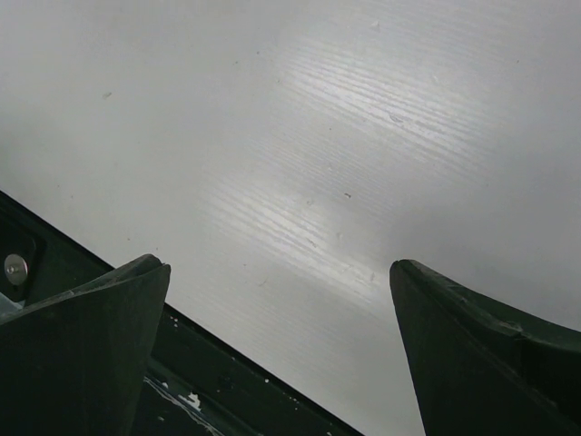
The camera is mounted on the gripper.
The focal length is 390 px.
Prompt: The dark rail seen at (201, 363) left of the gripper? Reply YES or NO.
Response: YES

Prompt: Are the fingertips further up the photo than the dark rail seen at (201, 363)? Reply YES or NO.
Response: YES

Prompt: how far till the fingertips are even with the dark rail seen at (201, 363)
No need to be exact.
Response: 3 centimetres

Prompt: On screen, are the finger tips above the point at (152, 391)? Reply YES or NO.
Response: YES

